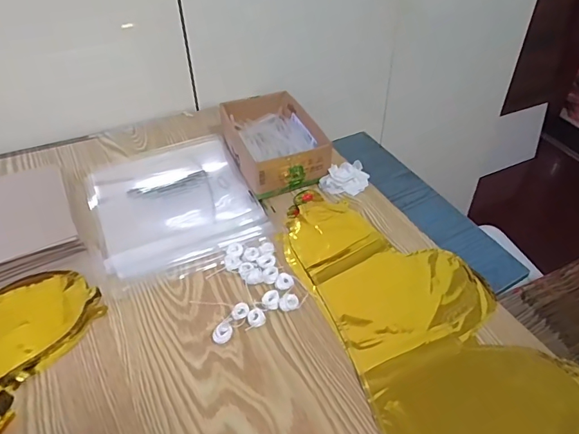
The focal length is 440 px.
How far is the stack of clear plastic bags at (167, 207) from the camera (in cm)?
65.5
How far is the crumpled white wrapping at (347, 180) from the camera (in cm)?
67.8
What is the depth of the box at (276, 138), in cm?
70.6
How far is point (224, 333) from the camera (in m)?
0.468
